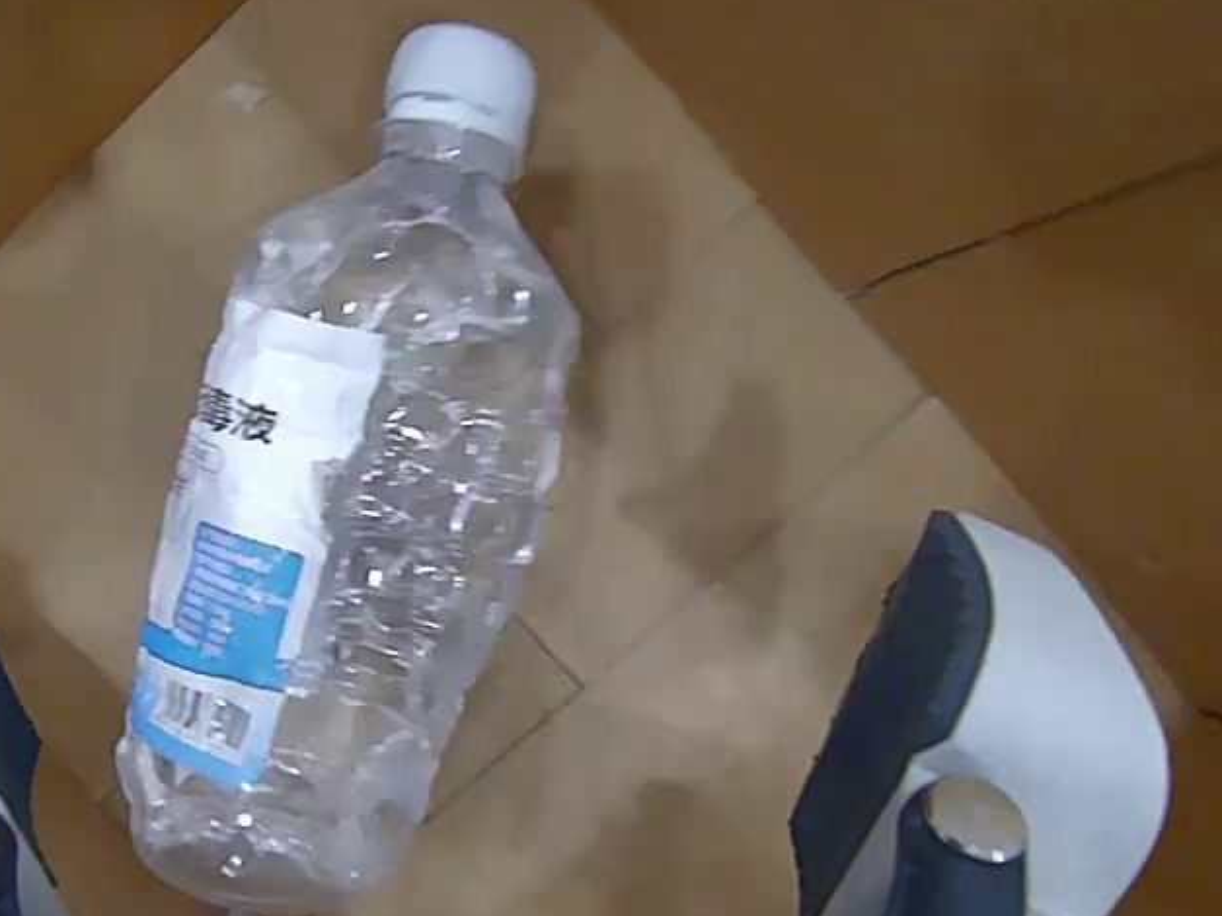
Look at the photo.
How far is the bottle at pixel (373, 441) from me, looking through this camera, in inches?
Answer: 7.4 inches
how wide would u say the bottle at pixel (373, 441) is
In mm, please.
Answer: 76 millimetres
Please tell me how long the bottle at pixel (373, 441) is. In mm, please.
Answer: 185 millimetres
